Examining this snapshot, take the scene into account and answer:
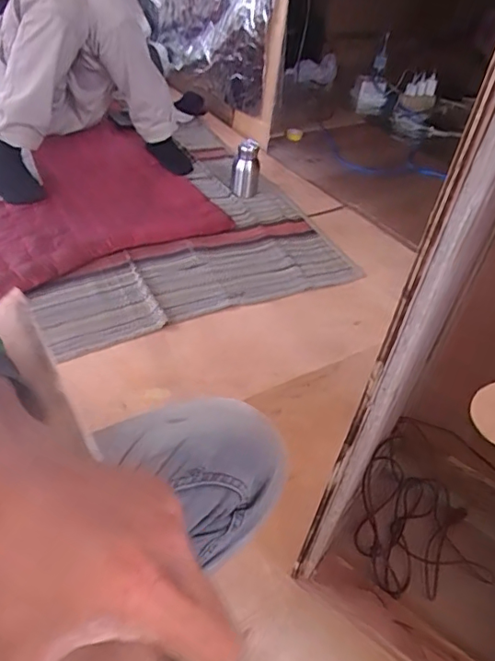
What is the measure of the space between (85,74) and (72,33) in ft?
0.661

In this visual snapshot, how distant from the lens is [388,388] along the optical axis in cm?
38.4

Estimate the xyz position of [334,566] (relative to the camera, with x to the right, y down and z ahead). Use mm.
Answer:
(104, 284, 619)

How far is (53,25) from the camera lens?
1.073m

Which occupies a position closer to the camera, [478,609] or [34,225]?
[478,609]

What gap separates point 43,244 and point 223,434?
776 mm

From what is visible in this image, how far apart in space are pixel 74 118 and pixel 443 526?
131.5 cm

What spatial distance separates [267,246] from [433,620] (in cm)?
81.1

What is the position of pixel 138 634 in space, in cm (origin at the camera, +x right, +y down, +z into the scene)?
(-4.3, 11.9, 20.2)

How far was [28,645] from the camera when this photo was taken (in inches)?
7.95

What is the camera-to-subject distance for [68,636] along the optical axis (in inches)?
7.94

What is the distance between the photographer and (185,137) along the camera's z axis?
1.638 meters

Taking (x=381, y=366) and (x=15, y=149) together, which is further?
(x=15, y=149)

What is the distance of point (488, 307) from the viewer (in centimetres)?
55.4

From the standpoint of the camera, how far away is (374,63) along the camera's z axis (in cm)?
242.2

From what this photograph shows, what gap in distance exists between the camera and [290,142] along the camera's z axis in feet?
5.412

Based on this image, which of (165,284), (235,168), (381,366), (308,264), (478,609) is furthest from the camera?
(235,168)

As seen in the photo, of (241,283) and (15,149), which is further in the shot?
(15,149)

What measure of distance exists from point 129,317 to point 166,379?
173mm

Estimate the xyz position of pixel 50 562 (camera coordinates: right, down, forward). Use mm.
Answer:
(-79, 93, 206)

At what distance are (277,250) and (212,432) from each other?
2.551ft

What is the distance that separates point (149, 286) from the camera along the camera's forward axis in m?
1.025

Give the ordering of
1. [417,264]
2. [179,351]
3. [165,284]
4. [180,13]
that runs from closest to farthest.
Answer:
[417,264], [179,351], [165,284], [180,13]
